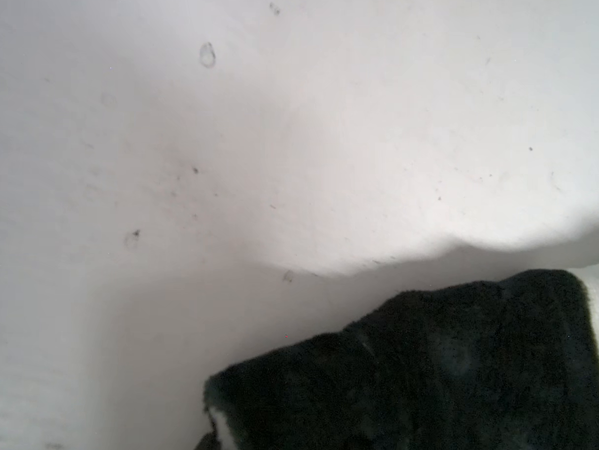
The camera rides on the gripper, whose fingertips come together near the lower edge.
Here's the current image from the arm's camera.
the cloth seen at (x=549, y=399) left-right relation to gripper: right
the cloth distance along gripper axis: 2.2 cm
